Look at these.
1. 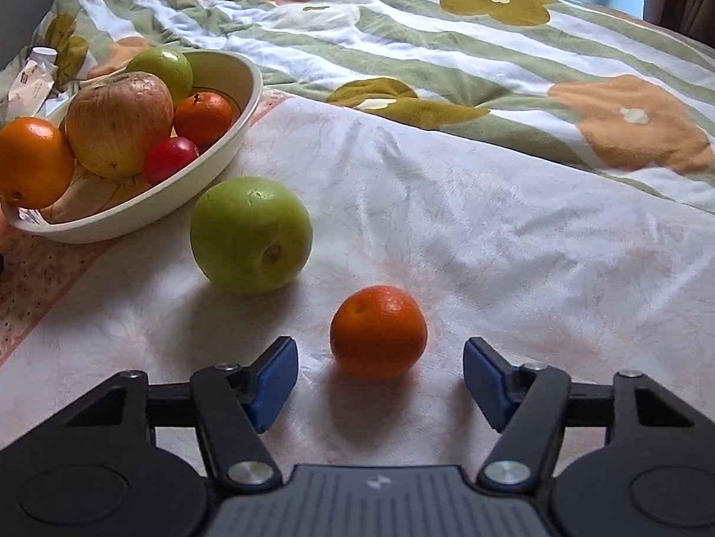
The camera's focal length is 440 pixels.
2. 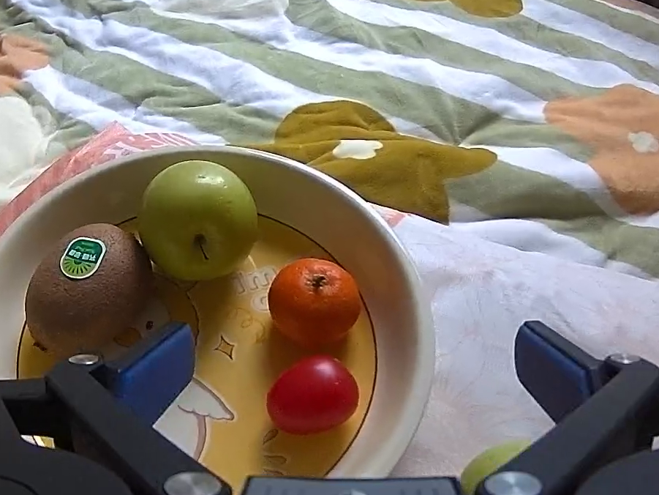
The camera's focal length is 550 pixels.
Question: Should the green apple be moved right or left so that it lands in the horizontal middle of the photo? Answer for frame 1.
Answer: right

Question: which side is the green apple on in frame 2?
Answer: left

